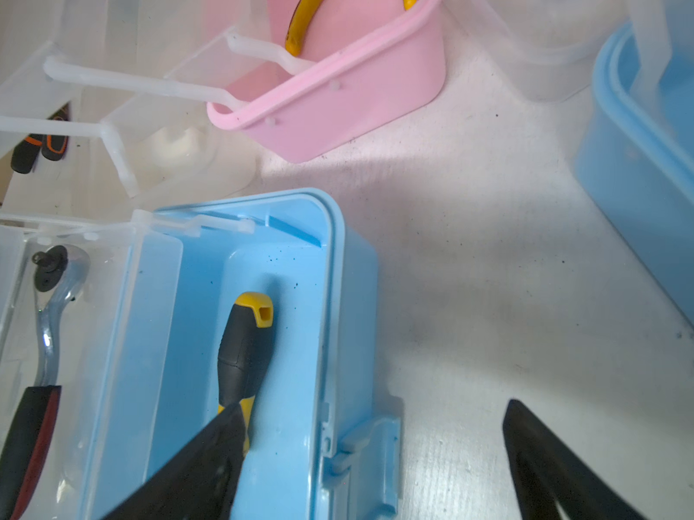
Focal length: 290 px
(1) Can you tell me whether the yellow-handled screwdriver near (x=246, y=342) or the surface at (x=667, y=443) is closer to the camera? Answer in JSON.
Solution: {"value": "surface at (x=667, y=443)"}
(2) Find the depth of the surface at (x=478, y=123). Give it in cm. Answer in JSON.
Solution: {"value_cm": 18.5}
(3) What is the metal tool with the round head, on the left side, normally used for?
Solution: It is a ratchet, used for turning sockets to tighten or loosen nuts and bolts.
(4) Determine the distance from the surface at (x=296, y=118) to the yellow-handled screwdriver near (x=246, y=342). Give it in cm. Answer in JSON.
Solution: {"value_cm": 14.1}
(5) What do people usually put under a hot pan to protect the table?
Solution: A trivet
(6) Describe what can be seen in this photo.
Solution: Several plastic boxes in blue, pink and clear plastic sit on a pale, scuffed surface, and some hold hand tools. A black and yellow handled tool lies in one blue box, and a ratchet wrench rests in a clear plastic part on the left. The dark tips of a gripper show along the bottom edge.
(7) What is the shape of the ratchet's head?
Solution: Rounded
